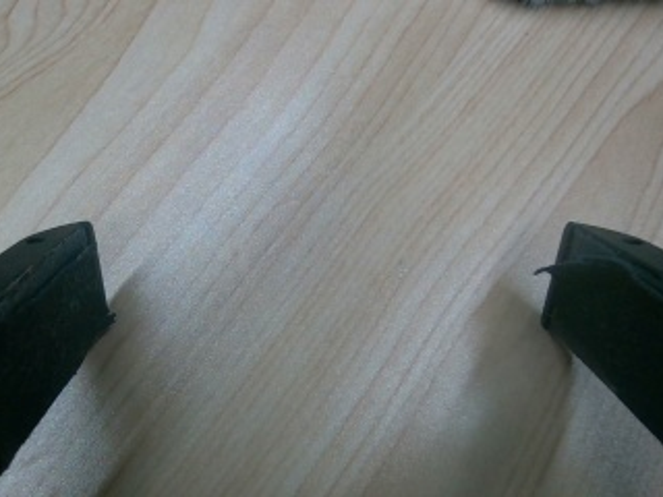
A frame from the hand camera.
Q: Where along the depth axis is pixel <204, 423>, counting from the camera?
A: ~8.6 cm.
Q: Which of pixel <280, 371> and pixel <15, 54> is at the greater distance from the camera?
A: Pixel <15, 54>.
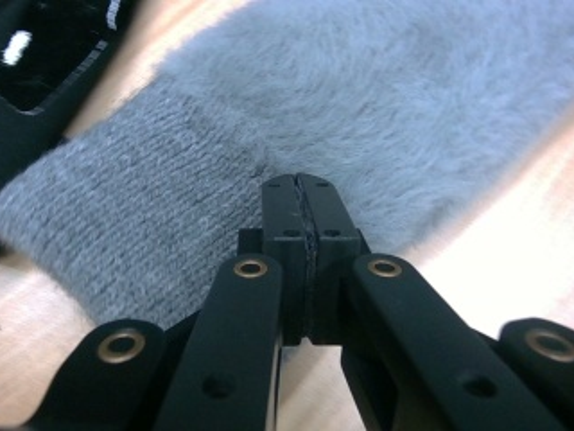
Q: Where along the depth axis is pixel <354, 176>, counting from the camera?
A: ~12.6 cm.
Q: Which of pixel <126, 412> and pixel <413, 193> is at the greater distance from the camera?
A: Pixel <413, 193>.
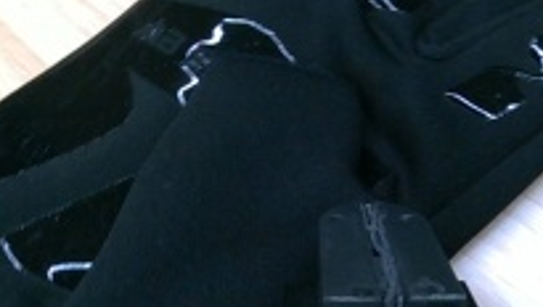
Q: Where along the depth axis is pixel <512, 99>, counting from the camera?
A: ~11.6 cm.
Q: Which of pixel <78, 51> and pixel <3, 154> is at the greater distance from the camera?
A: Pixel <78, 51>.
